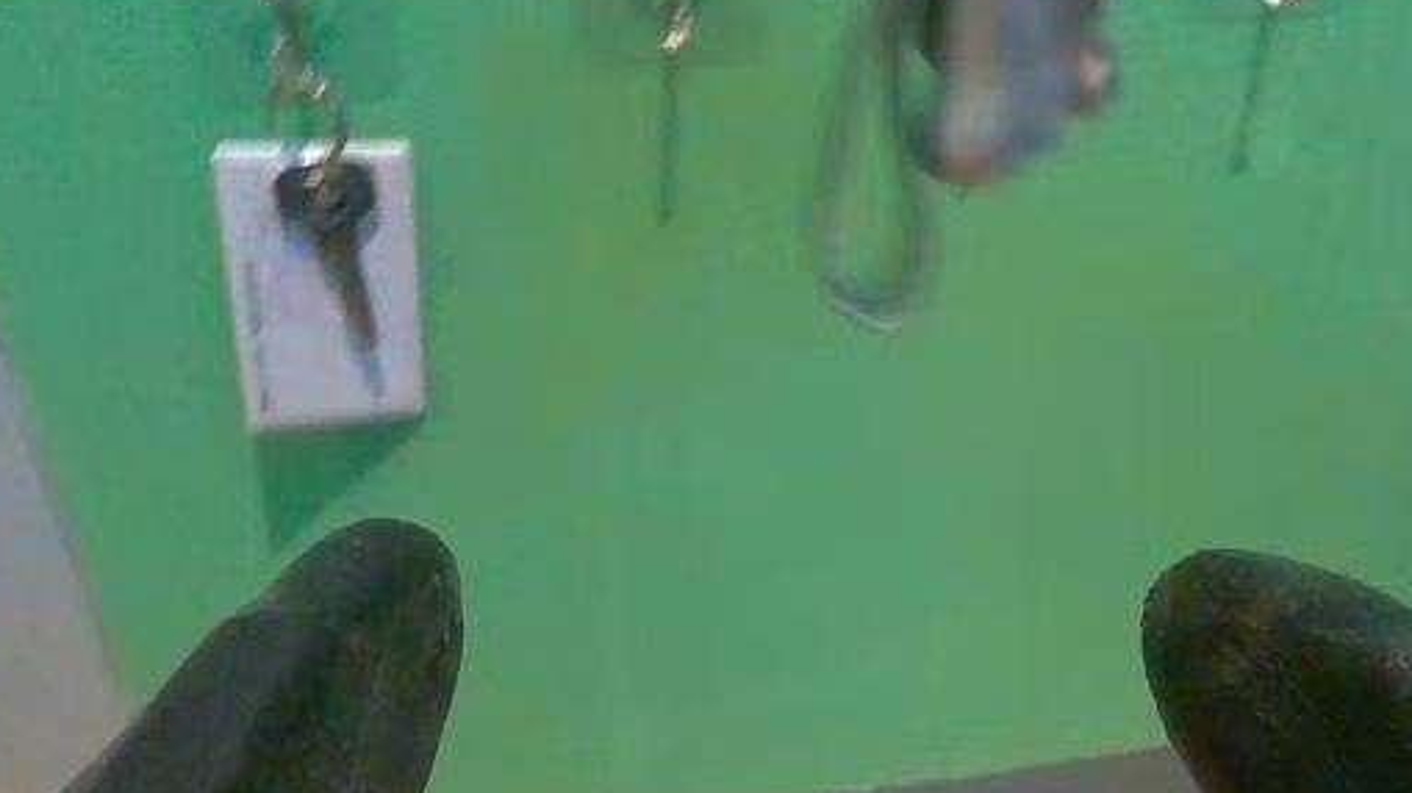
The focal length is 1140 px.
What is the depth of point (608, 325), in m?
0.362
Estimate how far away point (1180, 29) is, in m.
0.345
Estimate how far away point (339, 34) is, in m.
0.305
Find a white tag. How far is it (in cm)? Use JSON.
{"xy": [325, 281], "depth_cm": 32.9}
